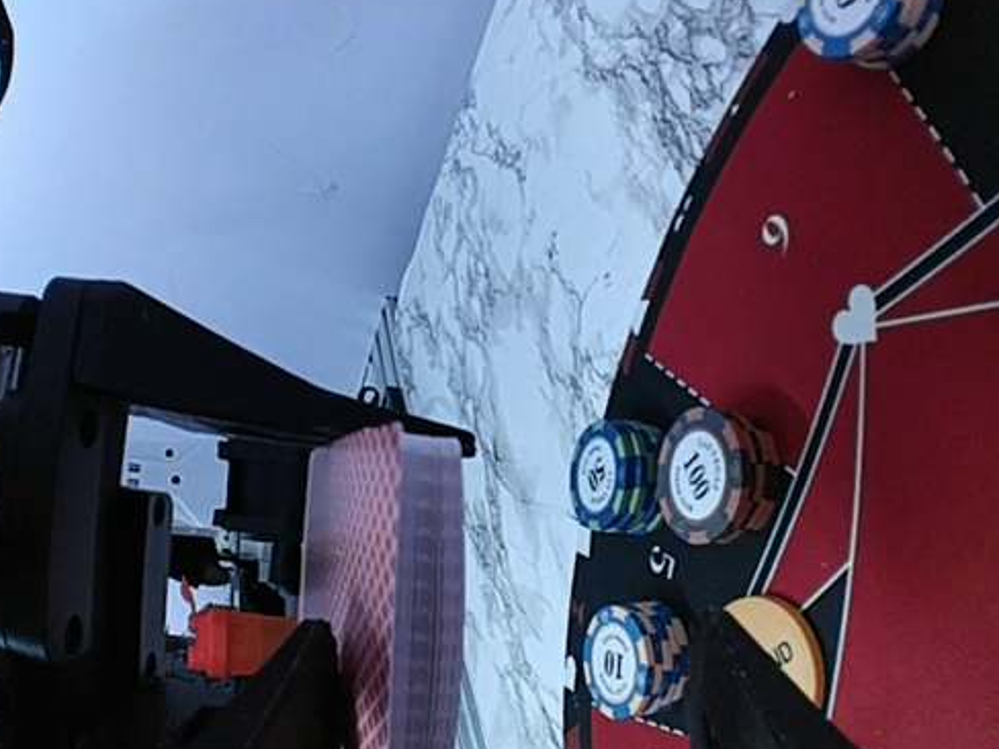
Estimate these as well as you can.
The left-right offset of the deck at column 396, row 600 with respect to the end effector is 0.6 in left.
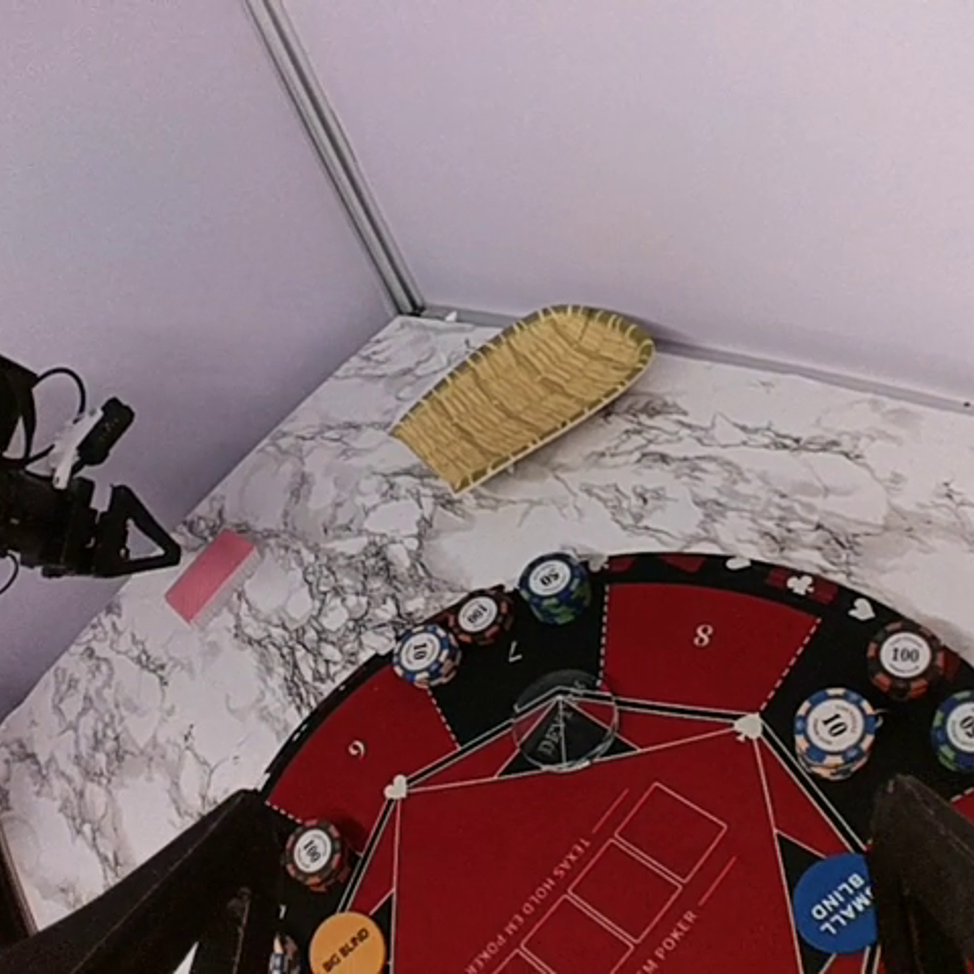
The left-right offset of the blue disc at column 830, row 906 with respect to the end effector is 4.6 in right.
